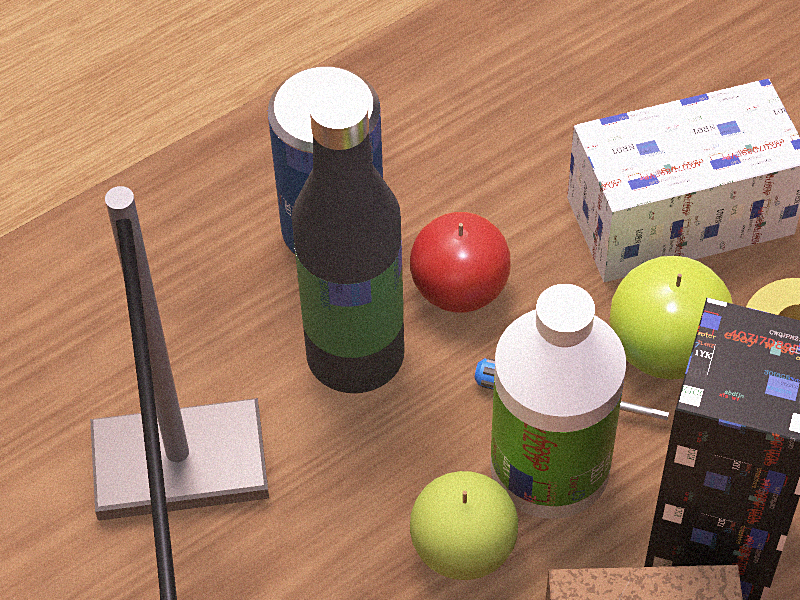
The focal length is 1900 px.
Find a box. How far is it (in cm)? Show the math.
Location: (686, 178)
Endpoints: (667, 103), (705, 256)
Span in the image = √((705 - 667)² + (256 - 103)²) = 158 px
Real span ≈ 10.0 cm
Depth = focal length · real span / span in the image = 1900 · 10.0 / 158 = 120.3 cm
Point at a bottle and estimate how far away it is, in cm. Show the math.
Location: (556, 405)
Endpoints: (493, 397), (619, 405)
Span in the image = √((619 - 493)² + (405 - 397)²) = 126 px
Real span ≈ 6.8 cm
Depth = focal length · real span / span in the image = 1900 · 6.8 / 126 = 102.5 cm
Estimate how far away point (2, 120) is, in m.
2.277
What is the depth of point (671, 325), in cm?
109.2
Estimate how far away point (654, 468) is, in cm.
110.9
